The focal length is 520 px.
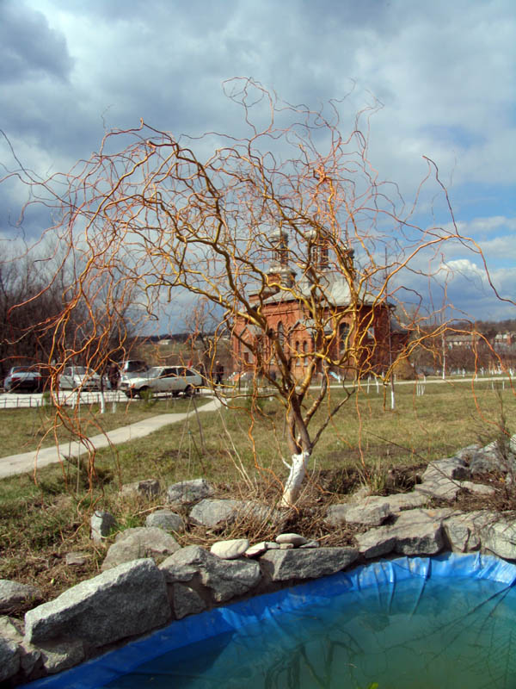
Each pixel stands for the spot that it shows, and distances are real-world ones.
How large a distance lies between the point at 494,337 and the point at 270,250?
4908 mm

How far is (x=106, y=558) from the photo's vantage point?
12.4ft

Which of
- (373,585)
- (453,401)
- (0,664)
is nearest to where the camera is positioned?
(0,664)

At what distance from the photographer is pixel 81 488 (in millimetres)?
5961

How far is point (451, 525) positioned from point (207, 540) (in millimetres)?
2120

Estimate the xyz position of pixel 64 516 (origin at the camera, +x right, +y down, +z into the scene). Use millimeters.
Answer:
(-1786, 1587, 4805)

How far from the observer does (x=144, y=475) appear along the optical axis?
6977 mm

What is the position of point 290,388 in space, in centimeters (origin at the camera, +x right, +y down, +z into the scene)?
(30, 41, 477)

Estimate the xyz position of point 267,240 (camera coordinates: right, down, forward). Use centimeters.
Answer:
(9, -97, 487)

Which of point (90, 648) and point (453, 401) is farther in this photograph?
point (453, 401)

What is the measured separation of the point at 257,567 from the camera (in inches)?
149

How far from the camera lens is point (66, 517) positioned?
4.78 metres

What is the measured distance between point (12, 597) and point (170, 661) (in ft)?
3.54

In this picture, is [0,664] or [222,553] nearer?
[0,664]

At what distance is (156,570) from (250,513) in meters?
1.18

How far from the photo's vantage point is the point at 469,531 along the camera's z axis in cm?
449

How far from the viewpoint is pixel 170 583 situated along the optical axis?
3531mm

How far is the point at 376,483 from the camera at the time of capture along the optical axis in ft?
18.3

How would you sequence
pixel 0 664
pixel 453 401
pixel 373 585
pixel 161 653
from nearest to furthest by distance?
1. pixel 0 664
2. pixel 161 653
3. pixel 373 585
4. pixel 453 401

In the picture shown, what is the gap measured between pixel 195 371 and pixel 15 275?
15.3 meters

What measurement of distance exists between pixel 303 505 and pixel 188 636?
168 centimetres

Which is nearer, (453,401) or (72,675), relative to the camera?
(72,675)

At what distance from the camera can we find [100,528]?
424cm
